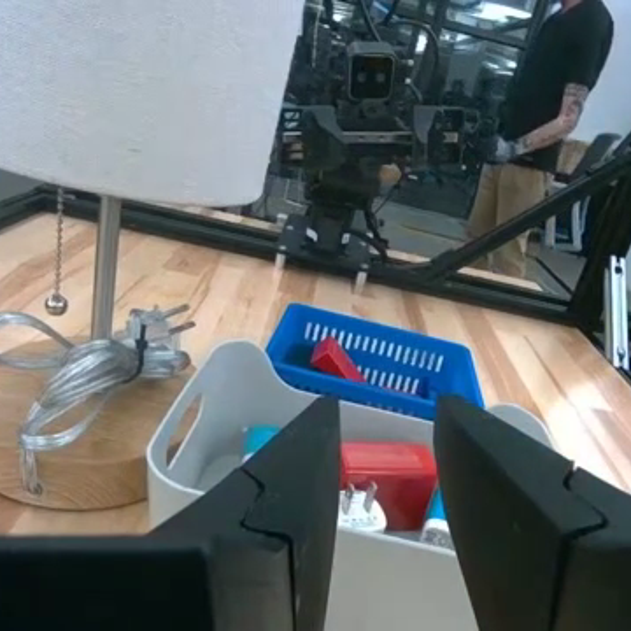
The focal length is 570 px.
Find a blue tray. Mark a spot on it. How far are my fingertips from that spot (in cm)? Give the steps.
Where the fingertips would meet: at (394, 420), depth ≈ 11.0 cm
Blue tray: at (414, 367), depth ≈ 48.2 cm
Forward = object depth − fingertip depth = 48.2 − 11.0 = 37.2 cm
Right of the fingertips ≈ 5.1 cm
Down from the fingertips ≈ 2.0 cm
Straight-line distance = √(forward² + right² + down²) = √(37.2² + 5.1² + 2.0²) = 37.6 cm
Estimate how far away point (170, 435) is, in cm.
26.2
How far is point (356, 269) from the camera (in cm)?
75.2
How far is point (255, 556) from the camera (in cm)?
4.3
